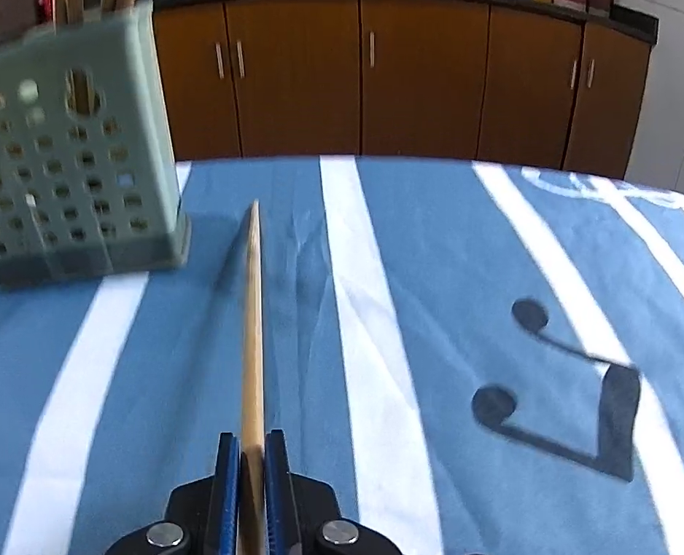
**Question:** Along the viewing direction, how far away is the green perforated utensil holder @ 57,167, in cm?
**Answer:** approx. 19.0 cm

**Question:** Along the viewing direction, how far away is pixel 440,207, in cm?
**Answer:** approx. 31.6 cm

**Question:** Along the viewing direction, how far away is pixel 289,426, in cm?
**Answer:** approx. 16.9 cm

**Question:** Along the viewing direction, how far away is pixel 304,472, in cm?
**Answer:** approx. 15.3 cm

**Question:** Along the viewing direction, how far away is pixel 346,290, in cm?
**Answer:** approx. 23.7 cm

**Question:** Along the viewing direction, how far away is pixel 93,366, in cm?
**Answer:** approx. 18.5 cm

